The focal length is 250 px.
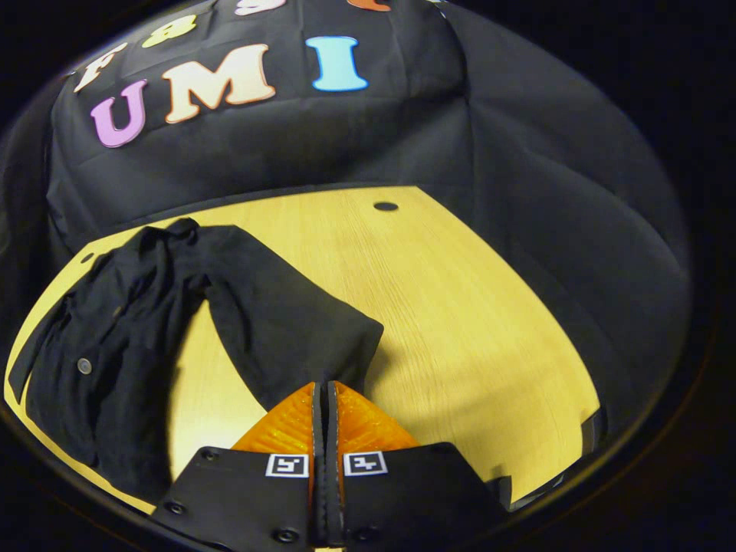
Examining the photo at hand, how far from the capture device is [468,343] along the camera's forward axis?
0.243 m

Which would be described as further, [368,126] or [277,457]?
[368,126]

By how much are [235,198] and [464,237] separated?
2.295ft

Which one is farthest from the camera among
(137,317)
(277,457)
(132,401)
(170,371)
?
(137,317)

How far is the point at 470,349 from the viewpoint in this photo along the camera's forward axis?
0.780 ft

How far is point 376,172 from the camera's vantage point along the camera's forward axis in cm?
78.8

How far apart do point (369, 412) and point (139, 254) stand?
461mm

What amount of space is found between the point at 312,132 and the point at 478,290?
2.247 ft

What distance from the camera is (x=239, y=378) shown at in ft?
0.637

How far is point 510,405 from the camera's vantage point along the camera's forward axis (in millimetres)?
183

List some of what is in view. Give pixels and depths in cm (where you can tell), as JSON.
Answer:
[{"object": "black button-up garment", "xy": [102, 345]}, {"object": "yellow wooden table", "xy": [470, 307], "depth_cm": 28.6}]

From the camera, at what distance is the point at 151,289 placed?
266 millimetres

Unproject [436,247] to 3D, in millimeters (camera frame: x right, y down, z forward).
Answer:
(109, -52, 388)

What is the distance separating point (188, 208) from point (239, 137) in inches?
13.06

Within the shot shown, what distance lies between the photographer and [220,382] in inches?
7.39

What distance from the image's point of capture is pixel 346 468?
55 millimetres

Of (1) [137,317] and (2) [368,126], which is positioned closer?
(1) [137,317]

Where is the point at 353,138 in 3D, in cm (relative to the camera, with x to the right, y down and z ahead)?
(-2.2, -49.2, 69.0)
